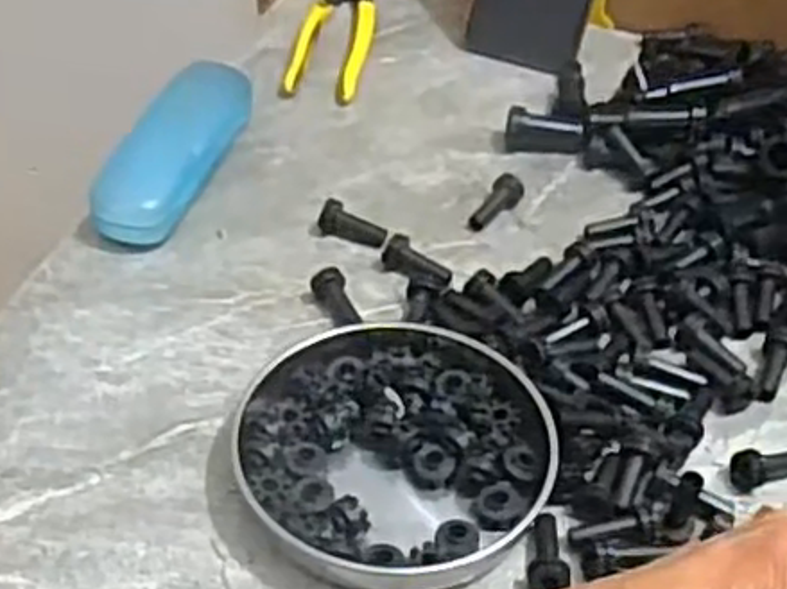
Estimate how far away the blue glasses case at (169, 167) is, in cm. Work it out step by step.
Edges: (233, 66), (108, 244)
True size: about 12.3 cm
Size in pixels = sqrt((233 - 108)^2 + (244 - 66)^2) = 218 px
Focal length: about 1140 px
Distance = focal length * true size / size in pixels = 1140 * 12.3 / 218 = 64.3 cm
